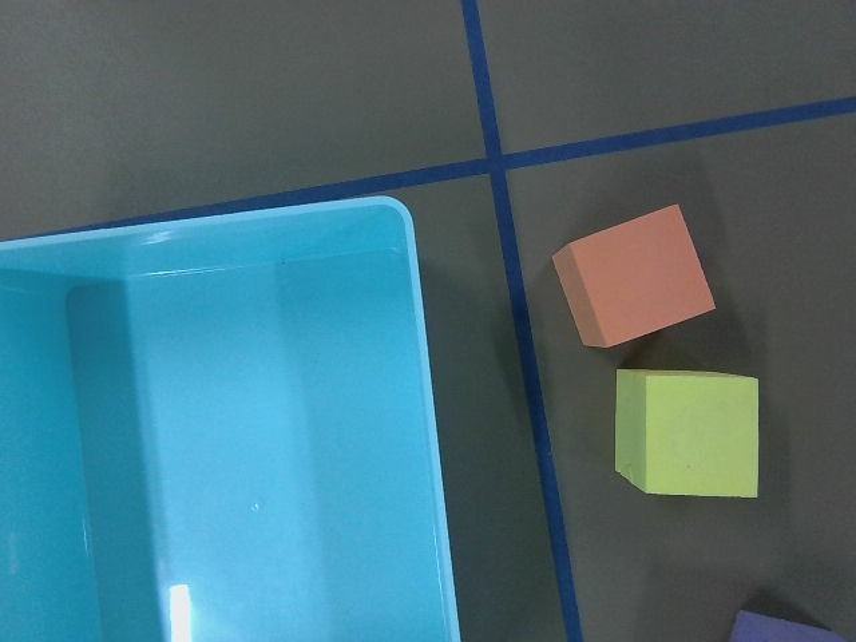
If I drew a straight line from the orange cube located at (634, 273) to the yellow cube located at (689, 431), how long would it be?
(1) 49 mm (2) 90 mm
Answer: 2
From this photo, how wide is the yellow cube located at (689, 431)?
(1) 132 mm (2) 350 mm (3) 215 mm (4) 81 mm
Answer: 4
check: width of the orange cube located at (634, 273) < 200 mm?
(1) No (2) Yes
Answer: 2
